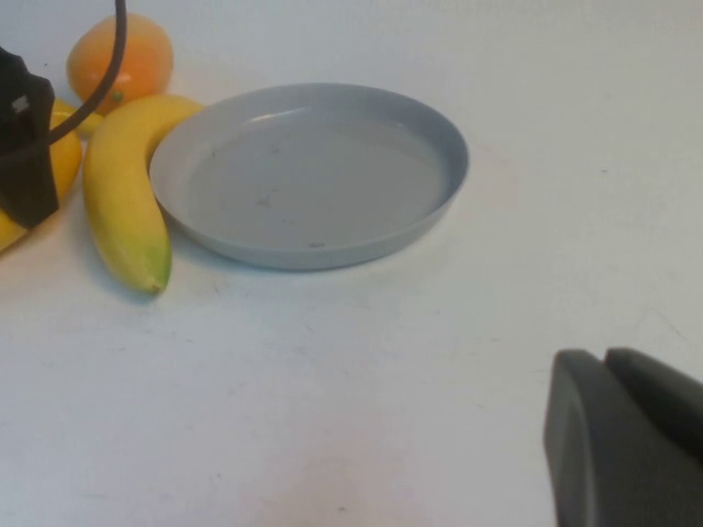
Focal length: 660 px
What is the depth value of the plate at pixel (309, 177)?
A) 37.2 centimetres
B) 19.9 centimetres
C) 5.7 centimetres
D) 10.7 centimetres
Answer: A
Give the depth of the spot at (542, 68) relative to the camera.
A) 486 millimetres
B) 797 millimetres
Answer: A
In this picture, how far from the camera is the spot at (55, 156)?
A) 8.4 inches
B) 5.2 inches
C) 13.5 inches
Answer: C
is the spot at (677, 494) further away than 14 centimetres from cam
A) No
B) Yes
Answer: A
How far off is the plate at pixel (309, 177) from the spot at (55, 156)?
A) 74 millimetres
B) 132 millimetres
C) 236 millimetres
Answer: B
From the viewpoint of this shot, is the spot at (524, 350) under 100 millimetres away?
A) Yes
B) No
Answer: B
